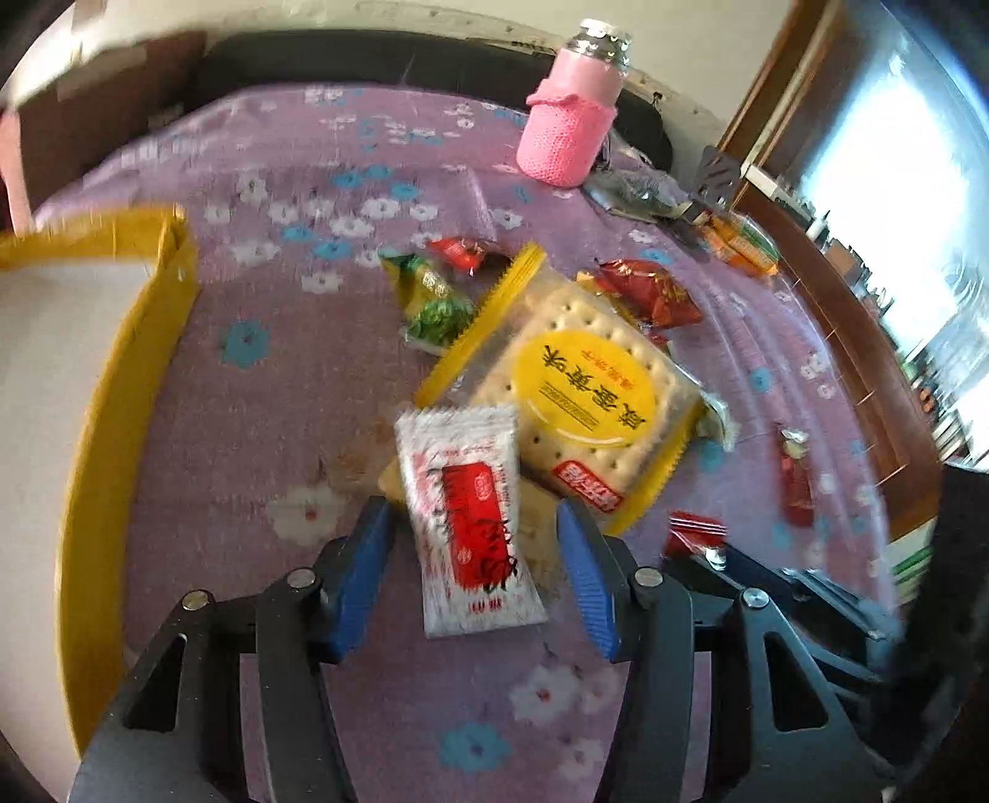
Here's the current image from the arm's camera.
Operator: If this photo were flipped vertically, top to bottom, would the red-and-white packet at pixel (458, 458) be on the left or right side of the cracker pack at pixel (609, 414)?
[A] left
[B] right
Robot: [A] left
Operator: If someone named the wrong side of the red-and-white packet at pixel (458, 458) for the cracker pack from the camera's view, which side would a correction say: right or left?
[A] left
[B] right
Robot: [B] right
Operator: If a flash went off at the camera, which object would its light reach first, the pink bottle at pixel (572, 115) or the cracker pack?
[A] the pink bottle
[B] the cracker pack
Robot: [B] the cracker pack
